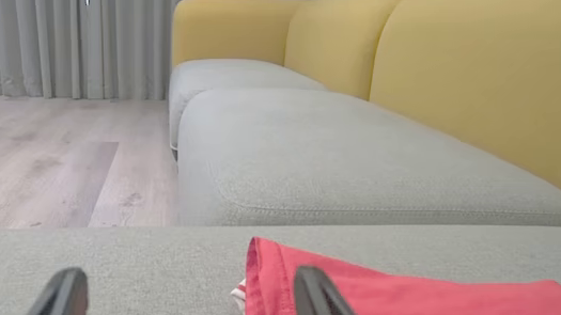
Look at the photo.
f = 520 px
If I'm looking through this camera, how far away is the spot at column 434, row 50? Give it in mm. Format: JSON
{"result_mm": 1419}

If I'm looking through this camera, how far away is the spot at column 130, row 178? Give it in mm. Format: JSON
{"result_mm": 1875}

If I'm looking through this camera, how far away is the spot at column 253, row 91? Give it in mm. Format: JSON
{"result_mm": 1506}

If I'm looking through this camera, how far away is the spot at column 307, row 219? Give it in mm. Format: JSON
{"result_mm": 695}

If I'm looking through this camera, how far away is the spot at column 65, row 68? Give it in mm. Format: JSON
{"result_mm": 3601}

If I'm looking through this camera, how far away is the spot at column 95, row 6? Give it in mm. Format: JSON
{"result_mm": 3556}

